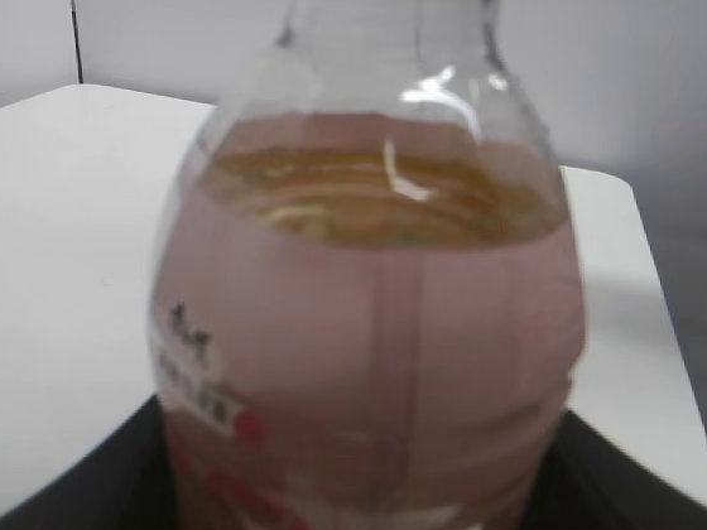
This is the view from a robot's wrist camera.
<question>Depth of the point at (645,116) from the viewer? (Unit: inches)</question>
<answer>Approximately 20 in.</answer>
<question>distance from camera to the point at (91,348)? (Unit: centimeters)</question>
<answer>Approximately 28 cm.</answer>
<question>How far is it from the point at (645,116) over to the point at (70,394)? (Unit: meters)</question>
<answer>Approximately 0.47 m.</answer>
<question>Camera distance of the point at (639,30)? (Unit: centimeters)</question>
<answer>Approximately 48 cm.</answer>
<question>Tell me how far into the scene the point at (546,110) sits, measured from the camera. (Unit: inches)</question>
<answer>Approximately 21 in.</answer>
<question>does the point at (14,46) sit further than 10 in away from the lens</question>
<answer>Yes.</answer>
